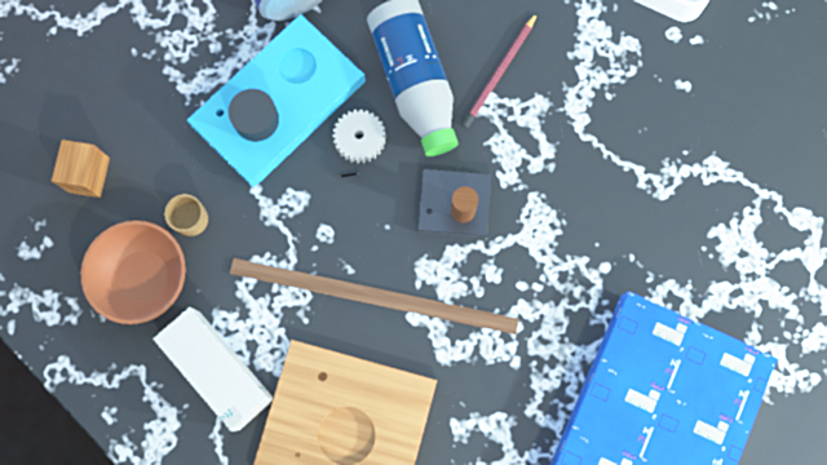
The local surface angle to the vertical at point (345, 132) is 90 degrees.
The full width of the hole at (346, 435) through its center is 5 centimeters.
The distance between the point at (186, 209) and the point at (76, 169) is 10 centimeters.
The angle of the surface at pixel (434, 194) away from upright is 90 degrees.
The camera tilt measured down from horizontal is 79 degrees.
